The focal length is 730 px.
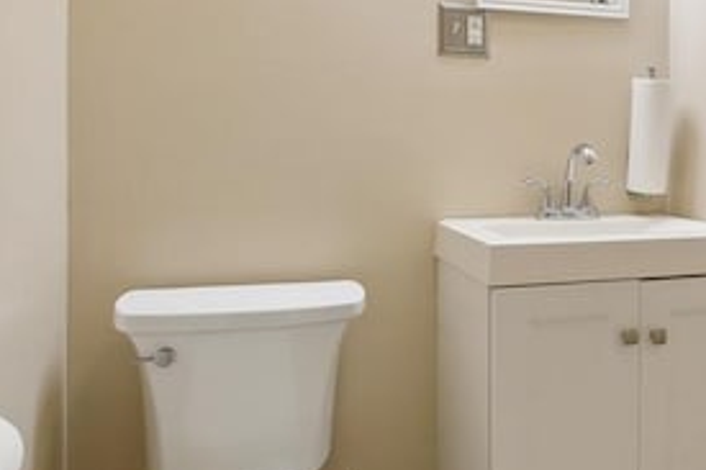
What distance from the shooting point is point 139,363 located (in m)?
1.58

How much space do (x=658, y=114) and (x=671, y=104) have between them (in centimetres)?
6

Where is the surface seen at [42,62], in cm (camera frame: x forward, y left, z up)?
(149, 55, 33)

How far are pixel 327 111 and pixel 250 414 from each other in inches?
26.3

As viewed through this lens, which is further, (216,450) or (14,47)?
(216,450)

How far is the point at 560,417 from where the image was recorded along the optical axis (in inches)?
56.0

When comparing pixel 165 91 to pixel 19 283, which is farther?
pixel 165 91

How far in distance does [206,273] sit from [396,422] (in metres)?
0.57

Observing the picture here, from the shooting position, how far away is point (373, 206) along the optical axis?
1766mm

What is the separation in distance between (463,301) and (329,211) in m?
0.39

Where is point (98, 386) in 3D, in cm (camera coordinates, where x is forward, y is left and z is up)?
(176, 50, -31)

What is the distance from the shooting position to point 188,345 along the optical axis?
4.98ft

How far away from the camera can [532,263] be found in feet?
4.52

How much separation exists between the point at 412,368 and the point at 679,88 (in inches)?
39.6

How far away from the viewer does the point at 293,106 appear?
67.7 inches

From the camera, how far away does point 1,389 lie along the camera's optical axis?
131 cm

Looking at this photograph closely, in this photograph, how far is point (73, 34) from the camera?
1.65 meters

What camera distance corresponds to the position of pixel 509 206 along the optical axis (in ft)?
5.96

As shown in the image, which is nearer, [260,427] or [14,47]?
[14,47]

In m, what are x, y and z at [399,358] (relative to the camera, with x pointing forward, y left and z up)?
(1.82, -0.13, -0.29)

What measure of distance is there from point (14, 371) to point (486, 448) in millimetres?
815
